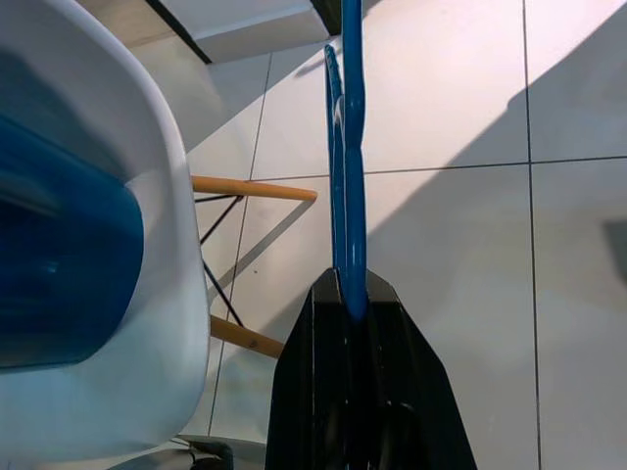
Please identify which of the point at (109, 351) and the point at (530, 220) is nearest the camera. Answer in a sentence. For the point at (109, 351) versus the point at (530, 220), closer to the camera is the point at (109, 351).
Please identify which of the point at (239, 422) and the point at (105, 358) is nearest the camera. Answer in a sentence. For the point at (239, 422) versus the point at (105, 358), closer to the camera is the point at (105, 358).
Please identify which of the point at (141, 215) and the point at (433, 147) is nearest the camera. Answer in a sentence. For the point at (141, 215) versus the point at (433, 147), closer to the camera is the point at (141, 215).
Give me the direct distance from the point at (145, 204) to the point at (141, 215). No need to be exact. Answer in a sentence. In the real scene, the point at (145, 204) and the point at (141, 215) are separated by 20 mm, point to point.
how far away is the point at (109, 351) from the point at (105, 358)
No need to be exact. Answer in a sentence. A string stretched from the point at (105, 358) to the point at (109, 351) would measure 9 mm.
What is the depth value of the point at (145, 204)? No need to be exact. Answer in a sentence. In camera coordinates, the point at (145, 204) has a depth of 432 mm.
